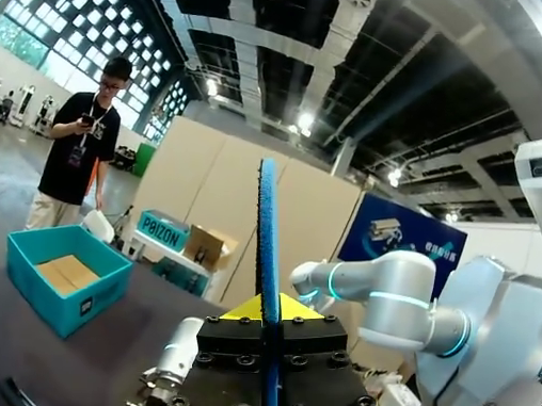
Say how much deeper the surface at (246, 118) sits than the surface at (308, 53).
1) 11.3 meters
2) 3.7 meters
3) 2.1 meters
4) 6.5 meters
2
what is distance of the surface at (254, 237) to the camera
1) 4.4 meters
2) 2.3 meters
2
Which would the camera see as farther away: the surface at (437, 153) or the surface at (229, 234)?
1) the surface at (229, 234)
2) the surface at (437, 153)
2
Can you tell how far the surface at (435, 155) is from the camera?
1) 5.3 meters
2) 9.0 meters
1
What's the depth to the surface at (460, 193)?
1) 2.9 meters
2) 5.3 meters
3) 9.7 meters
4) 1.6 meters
2
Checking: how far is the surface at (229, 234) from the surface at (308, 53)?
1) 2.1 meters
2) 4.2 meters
2
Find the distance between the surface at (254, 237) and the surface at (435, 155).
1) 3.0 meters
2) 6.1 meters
2
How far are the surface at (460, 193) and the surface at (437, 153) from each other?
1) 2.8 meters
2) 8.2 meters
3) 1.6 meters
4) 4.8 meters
3
